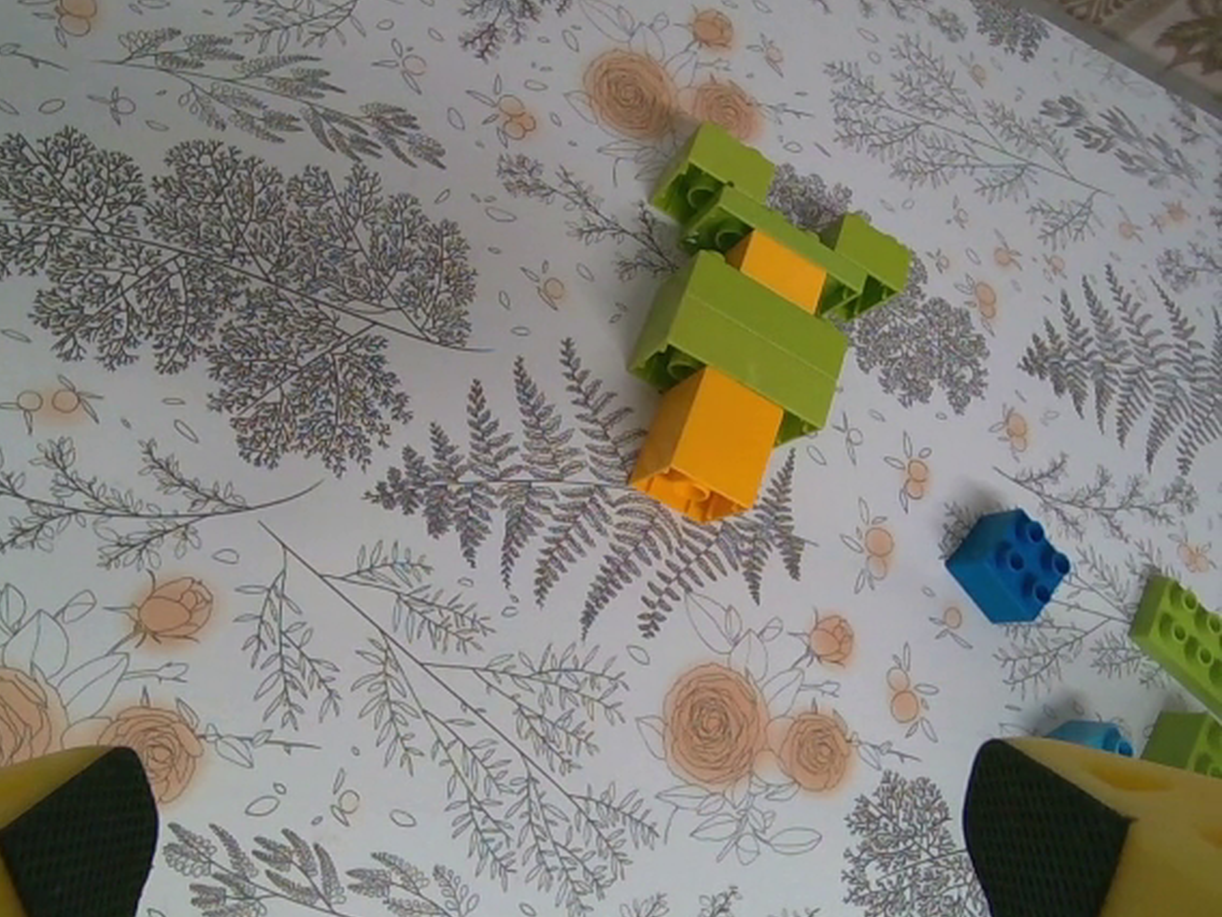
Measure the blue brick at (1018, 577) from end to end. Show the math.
Physical size ≈ 3.8 cm
Endpoints: (975, 526), (1043, 606)
Size in pixels = √((1043 - 975)² + (606 - 526)²) = 105 px
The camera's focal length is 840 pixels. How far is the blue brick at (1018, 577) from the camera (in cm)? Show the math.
Depth = focal length · physical size / size in pixels = 840 · 3.8 / 105 = 30.4 cm
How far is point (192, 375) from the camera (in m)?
0.25
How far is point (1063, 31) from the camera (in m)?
0.43
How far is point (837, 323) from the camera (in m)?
0.34
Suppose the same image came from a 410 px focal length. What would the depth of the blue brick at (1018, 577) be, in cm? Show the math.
Depth = focal length · physical size / size in pixels = 410 · 3.8 / 105 = 14.8 cm
